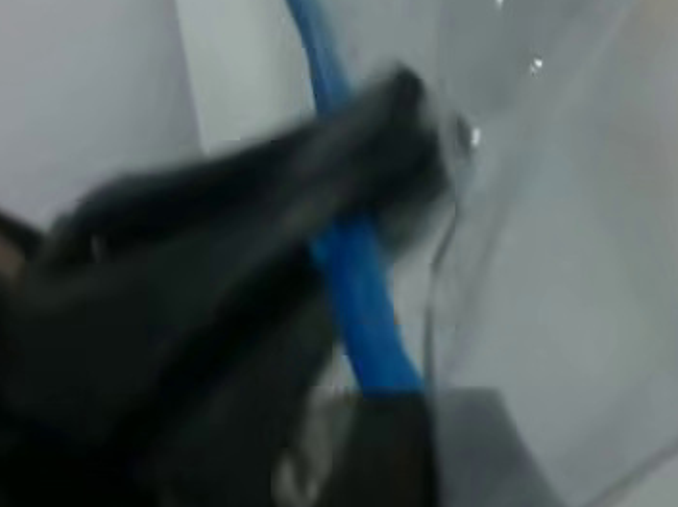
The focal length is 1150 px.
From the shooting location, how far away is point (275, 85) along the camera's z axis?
586 millimetres

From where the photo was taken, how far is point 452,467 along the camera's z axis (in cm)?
10.0

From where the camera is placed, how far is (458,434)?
0.10 m

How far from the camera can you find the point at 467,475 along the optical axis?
0.10 meters

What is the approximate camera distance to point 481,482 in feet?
0.32

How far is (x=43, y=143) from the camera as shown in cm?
75.6

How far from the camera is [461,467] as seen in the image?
10.0 centimetres

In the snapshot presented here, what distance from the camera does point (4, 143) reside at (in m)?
0.75
